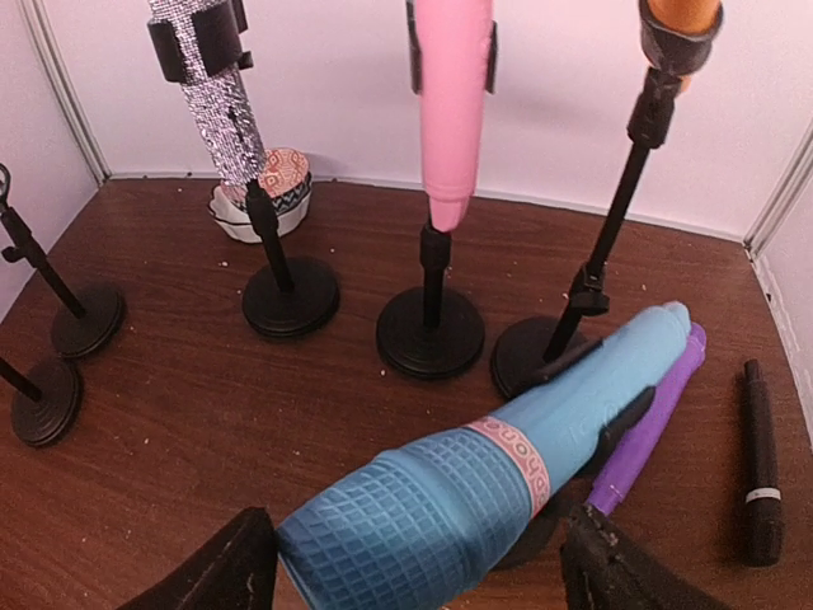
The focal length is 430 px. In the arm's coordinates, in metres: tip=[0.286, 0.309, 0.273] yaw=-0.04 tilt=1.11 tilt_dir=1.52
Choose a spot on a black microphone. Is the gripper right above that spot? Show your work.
Black microphone: pixel (759, 464)
Spot straight below the gripper: (420, 532)
Error right in the image ≈ 0.333 m
Error up in the image ≈ 0.053 m
Image right, in the arm's axes = (cos(yaw), sin(yaw)) = (cos(-0.04), sin(-0.04)) = (0.999, -0.040)
Image up, in the arm's axes = (-sin(yaw), cos(yaw)) = (0.040, 0.999)
Move = error right · image right + error up · image up = 0.333 · (0.999, -0.040) + 0.053 · (0.040, 0.999) = (0.335, 0.040) m
Goal = tip + move = (0.286, 0.309) + (0.335, 0.040) = (0.621, 0.349) m
Distance to move = √(0.335² + 0.040²) = 0.337 m
Lined up (within 0.02 m)? 0.337 ≥ 0.02, so no
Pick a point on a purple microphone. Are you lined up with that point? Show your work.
Purple microphone: pixel (654, 426)
Spot straight below the gripper: (420, 532)
Error right in the image ≈ 0.218 m
Error up in the image ≈ 0.112 m
Image right, in the arm's axes = (cos(yaw), sin(yaw)) = (cos(-0.04), sin(-0.04)) = (0.999, -0.040)
Image up, in the arm's axes = (-sin(yaw), cos(yaw)) = (0.040, 0.999)
Move = error right · image right + error up · image up = 0.218 · (0.999, -0.040) + 0.112 · (0.040, 0.999) = (0.222, 0.103) m
Goal = tip + move = (0.286, 0.309) + (0.222, 0.103) = (0.508, 0.412) m
Distance to move = √(0.222² + 0.103²) = 0.245 m
Lined up (within 0.02 m)? 0.245 ≥ 0.02, so no
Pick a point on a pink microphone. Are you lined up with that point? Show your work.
Pink microphone: pixel (451, 102)
Spot straight below the gripper: (420, 532)
Error right in the image ≈ 0.017 m
Error up in the image ≈ 0.169 m
Image right, in the arm's axes = (cos(yaw), sin(yaw)) = (cos(-0.04), sin(-0.04)) = (0.999, -0.040)
Image up, in the arm's axes = (-sin(yaw), cos(yaw)) = (0.040, 0.999)
Move = error right · image right + error up · image up = 0.017 · (0.999, -0.040) + 0.169 · (0.040, 0.999) = (0.024, 0.168) m
Goal = tip + move = (0.286, 0.309) + (0.024, 0.168) = (0.310, 0.477) m
Distance to move = √(0.024² + 0.168²) = 0.170 m
Lined up (within 0.02 m)? 0.170 ≥ 0.02, so no
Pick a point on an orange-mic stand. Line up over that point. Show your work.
Orange-mic stand: pixel (610, 240)
Spot straight below the gripper: (420, 532)
Error right in the image ≈ 0.133 m
Error up in the image ≈ 0.186 m
Image right, in the arm's axes = (cos(yaw), sin(yaw)) = (cos(-0.04), sin(-0.04)) = (0.999, -0.040)
Image up, in the arm's axes = (-sin(yaw), cos(yaw)) = (0.040, 0.999)
Move = error right · image right + error up · image up = 0.133 · (0.999, -0.040) + 0.186 · (0.040, 0.999) = (0.140, 0.180) m
Goal = tip + move = (0.286, 0.309) + (0.140, 0.180) = (0.426, 0.489) m
Distance to move = √(0.140² + 0.180²) = 0.228 m
Lined up before the move (within 0.02 m)? 0.228 ≥ 0.02, so no
